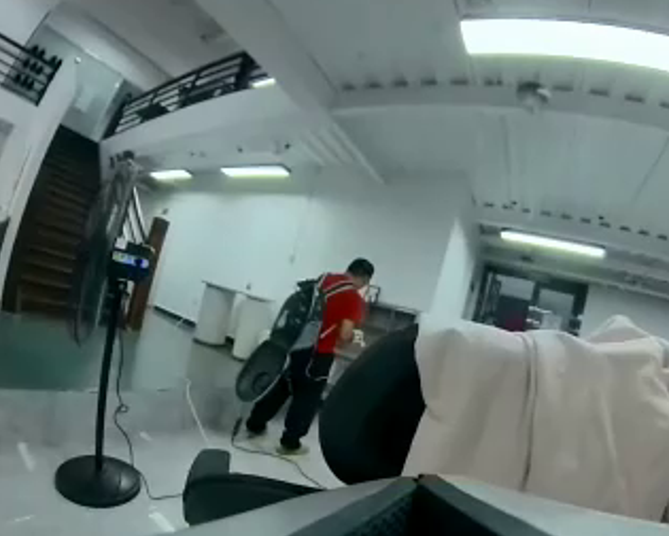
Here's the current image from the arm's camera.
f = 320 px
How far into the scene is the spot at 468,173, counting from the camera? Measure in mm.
Approximately 3196 millimetres
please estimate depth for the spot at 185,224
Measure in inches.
Approximately 212.2 inches
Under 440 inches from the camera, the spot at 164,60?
Yes
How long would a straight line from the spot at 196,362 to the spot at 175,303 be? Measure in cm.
Approximately 205.0 centimetres
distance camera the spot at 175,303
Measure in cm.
Approximately 514.8 centimetres
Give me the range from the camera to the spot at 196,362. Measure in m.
Approximately 3.443 metres
